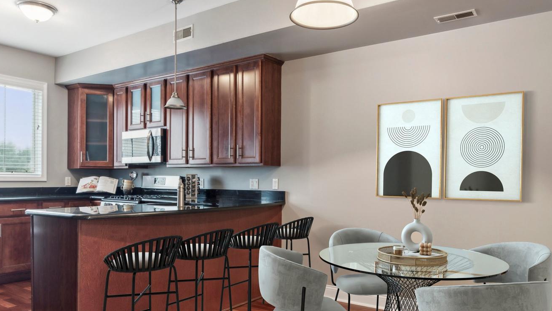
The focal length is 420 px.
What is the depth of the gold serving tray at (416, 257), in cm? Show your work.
Endpoints: (377, 254), (447, 259)
Real size ≈ 39.5 cm
Size in the image = sqrt((447 - 377)^2 + (259 - 254)^2) = 70 px
Depth = focal length * real size / size in the image = 420 * 39.5 / 70 = 237.0 cm
